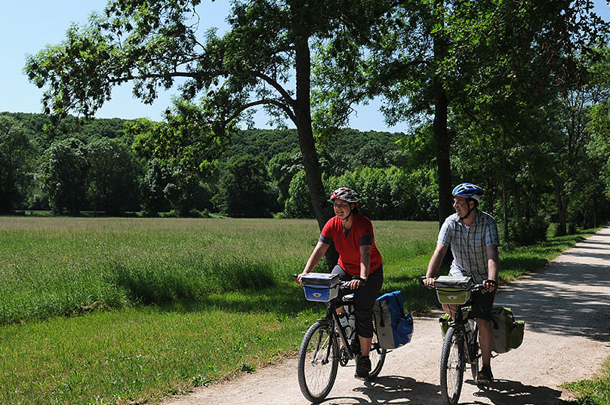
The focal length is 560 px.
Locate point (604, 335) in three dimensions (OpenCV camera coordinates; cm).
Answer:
(464, 207, 876)

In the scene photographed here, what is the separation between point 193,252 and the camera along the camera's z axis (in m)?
19.5

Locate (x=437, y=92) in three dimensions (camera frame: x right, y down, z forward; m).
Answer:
(3.94, -3.28, 16.62)

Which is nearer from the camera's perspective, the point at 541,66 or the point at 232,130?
the point at 541,66

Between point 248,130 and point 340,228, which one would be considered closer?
point 340,228

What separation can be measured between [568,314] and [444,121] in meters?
8.49

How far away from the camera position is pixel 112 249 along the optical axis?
2038cm

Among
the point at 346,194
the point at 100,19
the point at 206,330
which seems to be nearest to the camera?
the point at 346,194

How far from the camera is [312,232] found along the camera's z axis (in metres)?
39.6

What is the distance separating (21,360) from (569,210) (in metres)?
65.1

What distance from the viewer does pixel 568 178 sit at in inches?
1618

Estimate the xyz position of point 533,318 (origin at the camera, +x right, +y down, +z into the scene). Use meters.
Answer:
(4.08, 2.07, 10.08)

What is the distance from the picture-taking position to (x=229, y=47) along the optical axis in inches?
533

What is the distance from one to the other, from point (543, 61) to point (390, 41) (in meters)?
8.19

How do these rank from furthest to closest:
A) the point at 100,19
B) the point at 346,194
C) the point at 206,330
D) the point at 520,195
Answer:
the point at 520,195 → the point at 100,19 → the point at 206,330 → the point at 346,194

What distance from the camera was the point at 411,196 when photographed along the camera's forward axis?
23.1 meters

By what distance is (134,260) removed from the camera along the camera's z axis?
53.0 feet

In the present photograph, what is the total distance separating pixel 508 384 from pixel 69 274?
10.3m

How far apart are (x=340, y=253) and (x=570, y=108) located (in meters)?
36.7

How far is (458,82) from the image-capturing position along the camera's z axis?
14.1 m

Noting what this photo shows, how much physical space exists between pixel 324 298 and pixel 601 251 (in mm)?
26252

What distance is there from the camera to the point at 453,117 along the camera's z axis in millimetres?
19421

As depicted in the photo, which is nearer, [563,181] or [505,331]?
[505,331]
